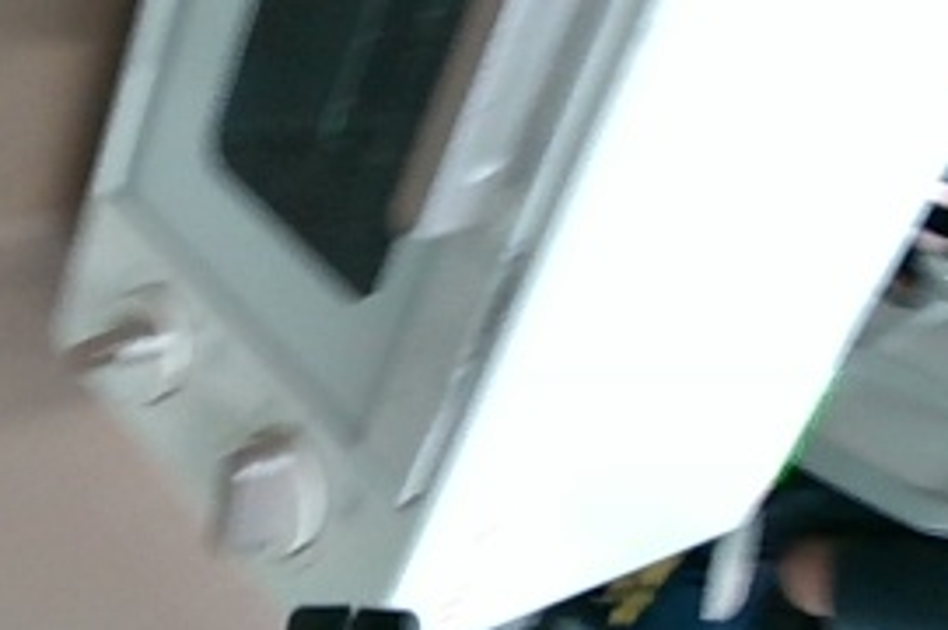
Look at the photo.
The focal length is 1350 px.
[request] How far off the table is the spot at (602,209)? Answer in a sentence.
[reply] Relative to the table, the height of the spot at (602,209) is 20.6 cm.
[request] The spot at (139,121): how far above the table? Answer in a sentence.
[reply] Measured up from the table, the spot at (139,121) is at 3.3 cm.
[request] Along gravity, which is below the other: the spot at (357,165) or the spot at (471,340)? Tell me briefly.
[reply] The one that's lower is the spot at (357,165).
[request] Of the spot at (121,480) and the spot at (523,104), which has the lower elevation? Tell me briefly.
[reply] The one that's lower is the spot at (121,480).
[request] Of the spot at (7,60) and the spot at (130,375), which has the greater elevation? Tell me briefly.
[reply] The one that's higher is the spot at (130,375).
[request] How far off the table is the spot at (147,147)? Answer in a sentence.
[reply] Relative to the table, the height of the spot at (147,147) is 4.1 cm.
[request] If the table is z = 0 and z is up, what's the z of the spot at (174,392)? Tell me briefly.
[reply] The spot at (174,392) is 9.7 cm above the table.
